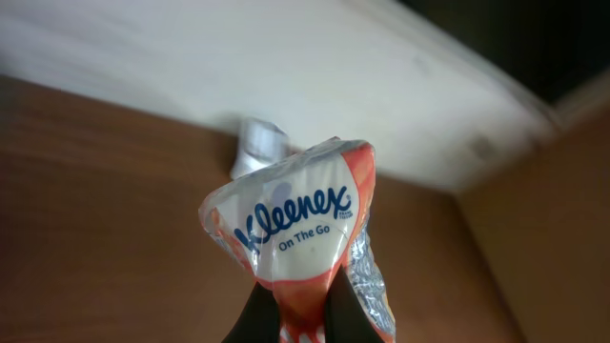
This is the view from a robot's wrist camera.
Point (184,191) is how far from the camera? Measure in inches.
22.2in
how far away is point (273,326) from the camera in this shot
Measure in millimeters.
64mm
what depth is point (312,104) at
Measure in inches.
26.6in
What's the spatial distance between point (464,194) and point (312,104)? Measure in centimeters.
75.5cm
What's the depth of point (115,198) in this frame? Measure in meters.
0.492m
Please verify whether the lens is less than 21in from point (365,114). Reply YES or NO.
NO
